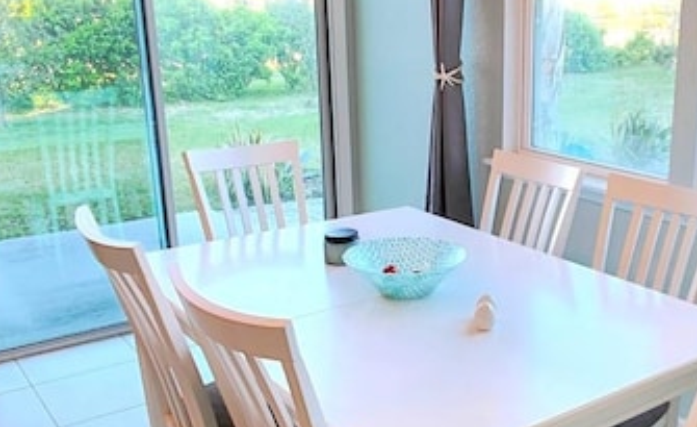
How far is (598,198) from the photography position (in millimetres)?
2866

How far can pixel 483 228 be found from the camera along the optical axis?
2748 millimetres

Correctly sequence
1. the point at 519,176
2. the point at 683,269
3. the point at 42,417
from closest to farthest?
the point at 683,269 < the point at 519,176 < the point at 42,417

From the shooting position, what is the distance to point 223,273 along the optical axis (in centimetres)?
229

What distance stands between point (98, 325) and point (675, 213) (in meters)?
2.65

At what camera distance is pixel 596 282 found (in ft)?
6.93

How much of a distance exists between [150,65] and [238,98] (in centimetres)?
43

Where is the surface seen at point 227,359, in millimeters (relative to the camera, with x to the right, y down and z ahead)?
(-212, 261, 1537)

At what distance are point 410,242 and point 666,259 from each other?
693 mm

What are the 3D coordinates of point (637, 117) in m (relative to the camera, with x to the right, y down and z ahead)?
(0.99, -0.33, 2.84)

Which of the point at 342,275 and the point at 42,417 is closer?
the point at 342,275

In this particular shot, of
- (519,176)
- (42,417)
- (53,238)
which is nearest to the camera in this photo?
(519,176)

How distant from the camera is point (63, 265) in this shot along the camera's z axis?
3.83 m

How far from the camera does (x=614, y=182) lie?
2350 mm

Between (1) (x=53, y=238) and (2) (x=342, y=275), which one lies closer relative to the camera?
(2) (x=342, y=275)

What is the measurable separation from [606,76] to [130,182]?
209cm

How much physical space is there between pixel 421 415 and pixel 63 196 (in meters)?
2.63

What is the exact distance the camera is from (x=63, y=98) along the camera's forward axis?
365cm

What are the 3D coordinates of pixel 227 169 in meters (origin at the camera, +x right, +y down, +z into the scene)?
(-0.38, -0.14, 2.85)

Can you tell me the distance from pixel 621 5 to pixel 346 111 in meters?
1.69

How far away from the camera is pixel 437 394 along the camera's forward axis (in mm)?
1563

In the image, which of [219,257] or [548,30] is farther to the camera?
[548,30]

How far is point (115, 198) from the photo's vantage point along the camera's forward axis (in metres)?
3.86
